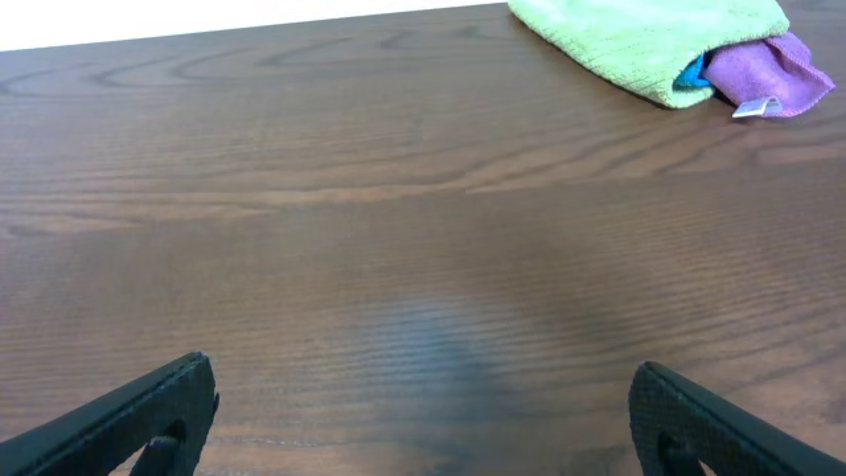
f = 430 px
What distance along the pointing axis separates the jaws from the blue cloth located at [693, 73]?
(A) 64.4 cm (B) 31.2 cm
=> B
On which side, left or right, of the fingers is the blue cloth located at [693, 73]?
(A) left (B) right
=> B
